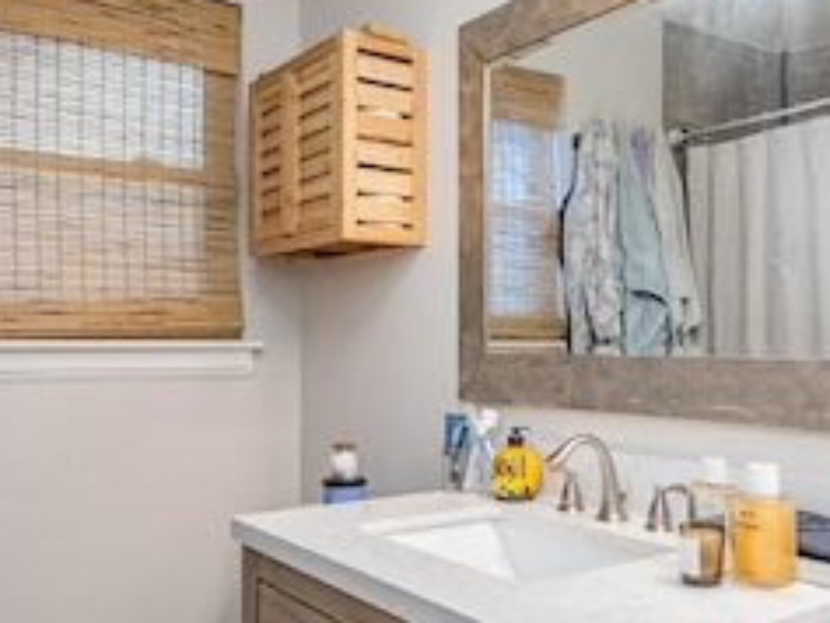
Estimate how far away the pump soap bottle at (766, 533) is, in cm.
111.2
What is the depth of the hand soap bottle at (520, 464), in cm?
174.2
